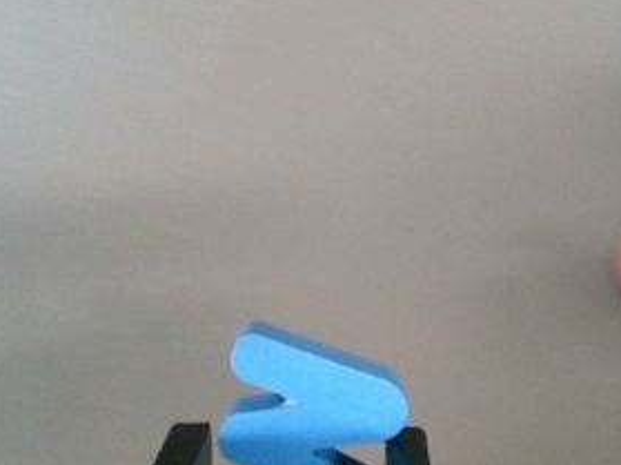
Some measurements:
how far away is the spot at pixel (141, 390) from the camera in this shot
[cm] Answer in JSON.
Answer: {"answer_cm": 33.4}
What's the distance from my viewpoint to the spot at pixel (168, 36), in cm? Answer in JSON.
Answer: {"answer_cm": 30.1}
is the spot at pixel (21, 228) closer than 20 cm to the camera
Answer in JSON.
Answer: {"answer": false}
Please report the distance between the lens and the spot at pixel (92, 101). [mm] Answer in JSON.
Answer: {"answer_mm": 310}
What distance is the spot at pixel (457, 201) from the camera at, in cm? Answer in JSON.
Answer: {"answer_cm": 30.0}
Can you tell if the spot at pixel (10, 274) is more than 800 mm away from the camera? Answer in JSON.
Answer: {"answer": false}
